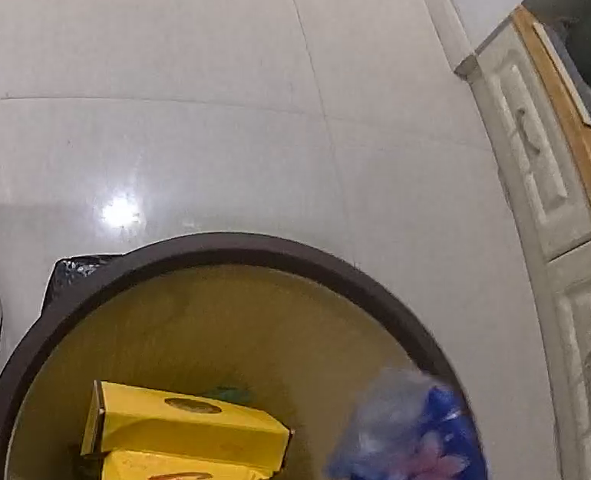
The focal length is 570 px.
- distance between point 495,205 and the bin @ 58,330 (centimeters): 105
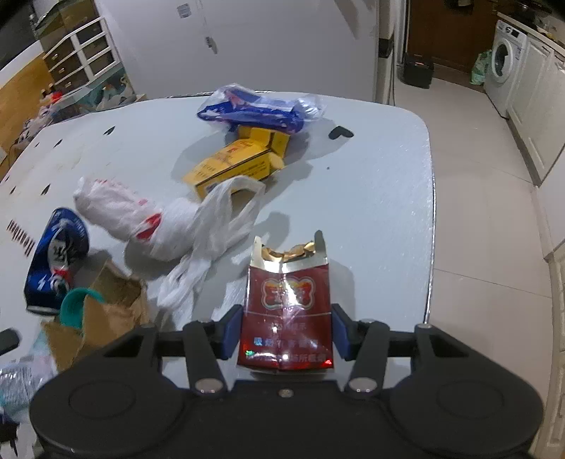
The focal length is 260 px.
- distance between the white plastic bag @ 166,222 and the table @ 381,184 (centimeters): 19
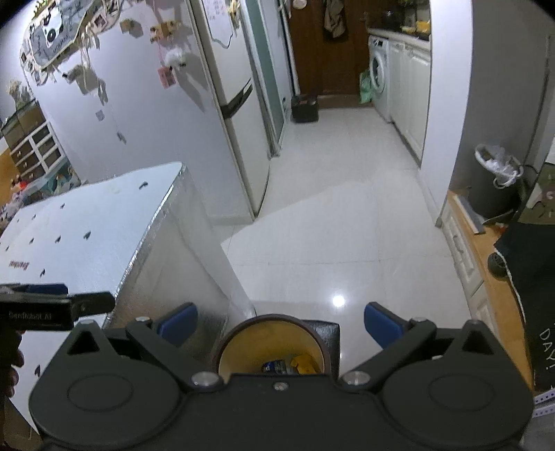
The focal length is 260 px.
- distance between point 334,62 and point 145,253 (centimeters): 296
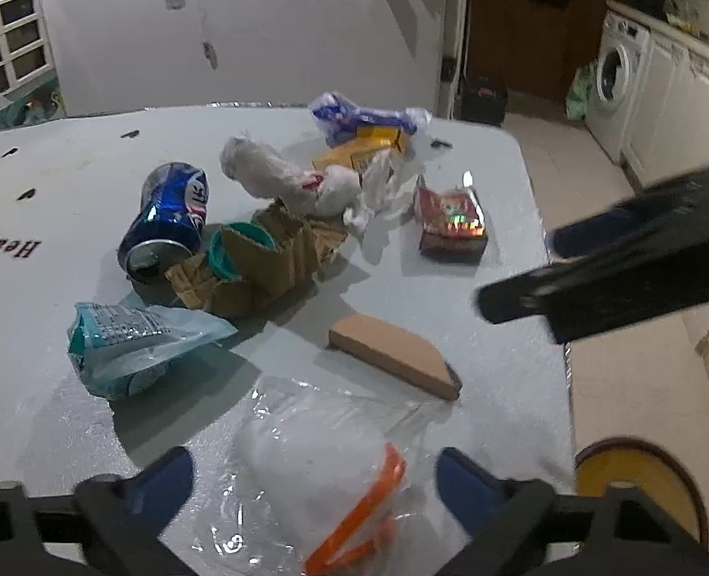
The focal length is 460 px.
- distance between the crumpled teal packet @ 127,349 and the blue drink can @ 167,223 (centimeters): 12
